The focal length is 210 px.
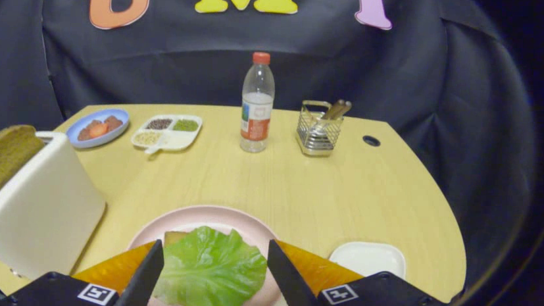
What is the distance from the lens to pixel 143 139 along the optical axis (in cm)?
40.9

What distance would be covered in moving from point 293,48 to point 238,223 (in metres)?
0.665

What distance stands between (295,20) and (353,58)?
26.9cm

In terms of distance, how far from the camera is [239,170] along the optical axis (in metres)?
0.400

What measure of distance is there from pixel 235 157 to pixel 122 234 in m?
0.278

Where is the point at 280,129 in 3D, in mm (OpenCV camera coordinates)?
(24, -72, 563)

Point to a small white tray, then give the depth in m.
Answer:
(368,257), 0.256 m

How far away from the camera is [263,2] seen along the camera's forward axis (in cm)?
54.5

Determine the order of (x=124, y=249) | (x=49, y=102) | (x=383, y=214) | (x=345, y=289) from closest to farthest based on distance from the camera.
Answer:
(x=345, y=289), (x=124, y=249), (x=383, y=214), (x=49, y=102)

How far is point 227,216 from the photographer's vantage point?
275mm

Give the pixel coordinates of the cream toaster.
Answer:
[37,215]

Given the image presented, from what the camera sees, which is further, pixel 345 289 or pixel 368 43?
pixel 368 43

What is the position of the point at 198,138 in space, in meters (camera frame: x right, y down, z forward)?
(-0.170, -0.039, 0.476)

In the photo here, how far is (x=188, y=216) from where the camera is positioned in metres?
0.262

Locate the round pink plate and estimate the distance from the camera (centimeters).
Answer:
(204, 219), 26.9 centimeters

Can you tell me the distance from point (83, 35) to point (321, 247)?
1075 mm

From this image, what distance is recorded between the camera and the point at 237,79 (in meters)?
0.706

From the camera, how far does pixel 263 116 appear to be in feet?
1.332

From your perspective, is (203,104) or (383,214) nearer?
(383,214)

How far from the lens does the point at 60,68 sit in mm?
493
